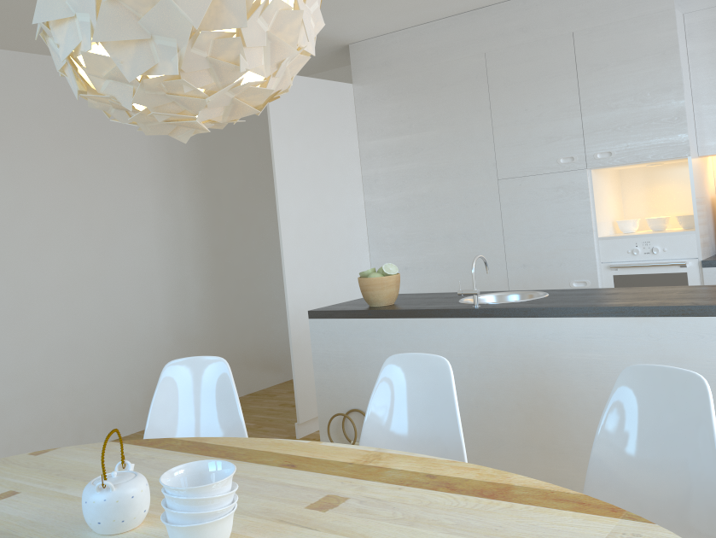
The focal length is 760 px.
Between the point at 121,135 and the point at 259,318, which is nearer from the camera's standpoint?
the point at 121,135

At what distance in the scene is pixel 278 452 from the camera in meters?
2.19

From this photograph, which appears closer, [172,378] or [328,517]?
[328,517]

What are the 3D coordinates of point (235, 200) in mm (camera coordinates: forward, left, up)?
(6463, 1050, 592)

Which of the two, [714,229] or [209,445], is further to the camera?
[714,229]

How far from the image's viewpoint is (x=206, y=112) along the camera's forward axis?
5.19 feet

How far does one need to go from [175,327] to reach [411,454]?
4.14 metres

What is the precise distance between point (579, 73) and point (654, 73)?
0.45 meters

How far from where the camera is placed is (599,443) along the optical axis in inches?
83.9

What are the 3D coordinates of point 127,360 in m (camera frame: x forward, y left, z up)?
(5.52, 1.67, -0.66)

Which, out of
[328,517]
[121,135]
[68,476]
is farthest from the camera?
[121,135]

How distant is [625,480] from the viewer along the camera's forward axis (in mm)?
2073

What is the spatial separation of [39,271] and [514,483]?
161 inches

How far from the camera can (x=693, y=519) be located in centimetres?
190

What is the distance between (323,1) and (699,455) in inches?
135

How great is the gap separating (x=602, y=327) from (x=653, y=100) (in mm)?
2080

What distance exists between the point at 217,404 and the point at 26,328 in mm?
2566

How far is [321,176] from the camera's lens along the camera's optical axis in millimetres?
5251

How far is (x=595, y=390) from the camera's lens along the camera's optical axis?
2.92 metres

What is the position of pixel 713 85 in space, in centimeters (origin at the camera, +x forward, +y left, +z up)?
(436, -207, 107)

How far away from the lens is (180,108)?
5.12 ft

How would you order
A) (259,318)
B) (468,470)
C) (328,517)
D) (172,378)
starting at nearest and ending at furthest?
(328,517)
(468,470)
(172,378)
(259,318)

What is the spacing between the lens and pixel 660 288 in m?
3.26
